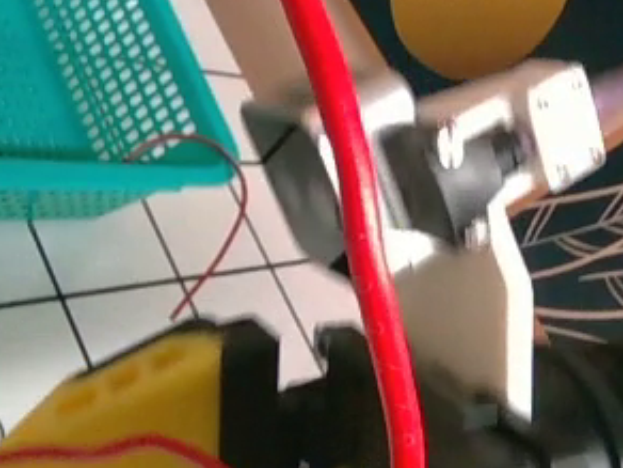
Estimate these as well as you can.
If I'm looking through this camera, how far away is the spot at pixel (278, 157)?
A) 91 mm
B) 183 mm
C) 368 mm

B)

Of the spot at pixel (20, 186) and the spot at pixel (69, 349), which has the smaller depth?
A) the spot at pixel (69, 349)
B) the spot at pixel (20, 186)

B)

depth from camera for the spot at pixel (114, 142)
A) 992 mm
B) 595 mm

B)

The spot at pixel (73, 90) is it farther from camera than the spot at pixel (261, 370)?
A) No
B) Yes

B)

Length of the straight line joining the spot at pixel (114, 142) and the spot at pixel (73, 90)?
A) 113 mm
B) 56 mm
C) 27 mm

B)

